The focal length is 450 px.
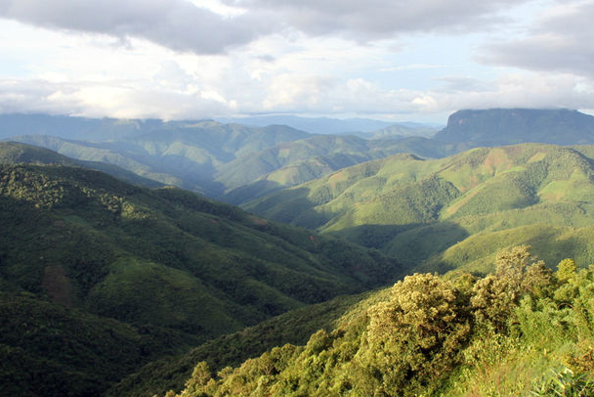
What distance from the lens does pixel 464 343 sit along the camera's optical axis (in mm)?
24855

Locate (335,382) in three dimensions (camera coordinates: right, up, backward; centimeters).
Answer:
(235, -1135, -2708)

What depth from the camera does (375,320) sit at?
1075 inches

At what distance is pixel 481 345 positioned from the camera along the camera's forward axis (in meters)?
21.5

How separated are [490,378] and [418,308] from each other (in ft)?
29.7

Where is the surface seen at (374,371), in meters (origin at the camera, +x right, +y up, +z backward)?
(4.41, -9.89, -25.29)

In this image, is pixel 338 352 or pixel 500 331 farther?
pixel 338 352

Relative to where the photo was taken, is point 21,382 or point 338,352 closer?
point 338,352

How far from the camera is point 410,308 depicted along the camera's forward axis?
85.8ft

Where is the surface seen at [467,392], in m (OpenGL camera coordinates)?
(6.85, -7.85, -17.91)

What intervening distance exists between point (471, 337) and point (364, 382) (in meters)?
6.48

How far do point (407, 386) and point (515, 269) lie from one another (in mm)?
16176

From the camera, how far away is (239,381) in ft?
129

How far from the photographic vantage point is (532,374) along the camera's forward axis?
15782 mm

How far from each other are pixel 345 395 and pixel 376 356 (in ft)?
9.26

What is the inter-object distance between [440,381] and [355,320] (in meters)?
17.4

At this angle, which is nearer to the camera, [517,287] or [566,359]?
[566,359]

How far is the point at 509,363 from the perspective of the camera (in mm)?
19271

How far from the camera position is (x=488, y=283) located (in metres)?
28.0

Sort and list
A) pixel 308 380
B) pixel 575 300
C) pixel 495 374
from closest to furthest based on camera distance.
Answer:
1. pixel 495 374
2. pixel 575 300
3. pixel 308 380

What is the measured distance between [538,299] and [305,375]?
634 inches

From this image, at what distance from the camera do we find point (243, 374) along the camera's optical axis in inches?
1608

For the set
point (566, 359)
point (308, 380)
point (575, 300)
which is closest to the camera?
point (566, 359)
